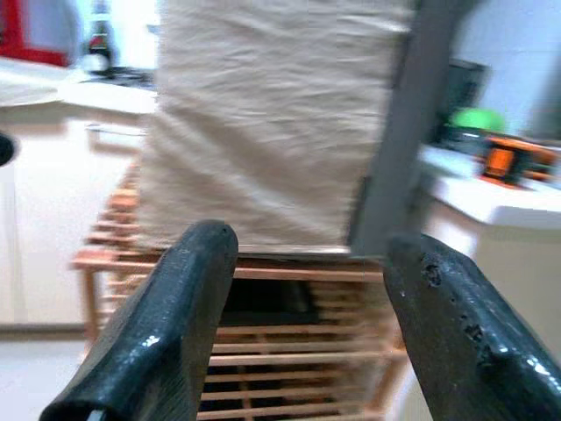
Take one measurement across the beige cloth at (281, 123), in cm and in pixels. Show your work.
True size ≈ 30.6 cm
Endpoints: (151, 123), (383, 123)
Size in pixels = 383 − 151 = 232 px
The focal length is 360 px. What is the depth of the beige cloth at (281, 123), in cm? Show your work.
Distance = focal length × true size ÷ size in pixels = 360 × 30.6 ÷ 232 = 47.5 cm
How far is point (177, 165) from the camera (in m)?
0.460
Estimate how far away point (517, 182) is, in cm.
66.9
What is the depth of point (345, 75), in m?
0.454
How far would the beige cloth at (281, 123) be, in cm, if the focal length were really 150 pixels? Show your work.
Distance = focal length × true size ÷ size in pixels = 150 × 30.6 ÷ 232 = 19.8 cm
